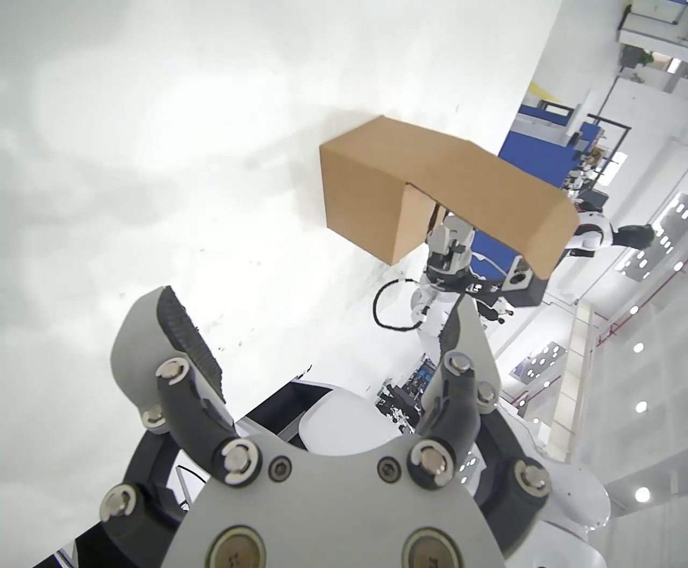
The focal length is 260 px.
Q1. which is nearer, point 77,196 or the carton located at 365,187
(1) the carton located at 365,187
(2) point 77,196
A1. 2

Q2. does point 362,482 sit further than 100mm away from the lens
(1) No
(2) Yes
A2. 1

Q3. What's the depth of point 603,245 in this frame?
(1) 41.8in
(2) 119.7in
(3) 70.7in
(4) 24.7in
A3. 3

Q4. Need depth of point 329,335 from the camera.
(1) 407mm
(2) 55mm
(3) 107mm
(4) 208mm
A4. 1

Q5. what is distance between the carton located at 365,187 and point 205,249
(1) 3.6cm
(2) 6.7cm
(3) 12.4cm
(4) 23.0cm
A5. 3

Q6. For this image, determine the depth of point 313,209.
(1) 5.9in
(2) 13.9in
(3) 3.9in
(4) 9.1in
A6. 4

